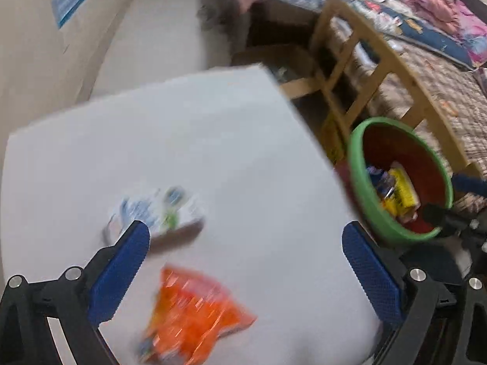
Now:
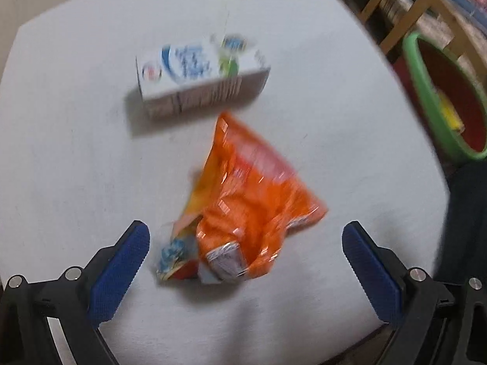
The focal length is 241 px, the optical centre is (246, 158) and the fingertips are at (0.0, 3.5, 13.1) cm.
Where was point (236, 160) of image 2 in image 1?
[178, 295]
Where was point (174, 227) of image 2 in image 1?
[144, 334]
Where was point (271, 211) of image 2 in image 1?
[204, 327]
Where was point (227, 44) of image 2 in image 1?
[170, 197]
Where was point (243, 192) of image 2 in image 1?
[184, 315]
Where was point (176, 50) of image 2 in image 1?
[132, 203]
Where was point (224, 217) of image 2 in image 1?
[170, 333]
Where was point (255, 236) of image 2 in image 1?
[191, 344]
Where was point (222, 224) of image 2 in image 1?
[169, 338]
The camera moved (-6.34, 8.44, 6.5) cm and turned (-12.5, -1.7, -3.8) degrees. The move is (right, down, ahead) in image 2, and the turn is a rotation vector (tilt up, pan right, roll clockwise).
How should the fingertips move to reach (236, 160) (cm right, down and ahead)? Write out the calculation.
Match in image 1: (178, 295)
Lens distortion: too large to triangulate
Estimated depth ~ 16.6 cm
Right of the camera = (x - centre x) * depth / focal length = (236 - 246) * 16.6 / 241 = -0.7 cm
Down from the camera = (y - centre y) * depth / focal length = (160 - 158) * 16.6 / 241 = 0.1 cm
Offset = (right, down, depth) - fingertips = (-0.7, 0.1, 16.6) - (0.0, 3.5, 13.1) = (-0.7, -3.4, 3.5) cm
Would closing now pinch that exact spot? no
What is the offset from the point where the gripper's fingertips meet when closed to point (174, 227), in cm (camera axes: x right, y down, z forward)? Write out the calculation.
Match in image 1: (144, 334)
Lens distortion: too large to triangulate
Estimated depth ~ 17.5 cm
Right of the camera ~ -5.6 cm
Down from the camera ~ 5.3 cm
Offset = (right, down, depth) - fingertips = (-5.6, 5.3, 17.5) - (0.0, 3.5, 13.1) = (-5.6, 1.8, 4.4) cm
Would closing now pinch that exact spot? no
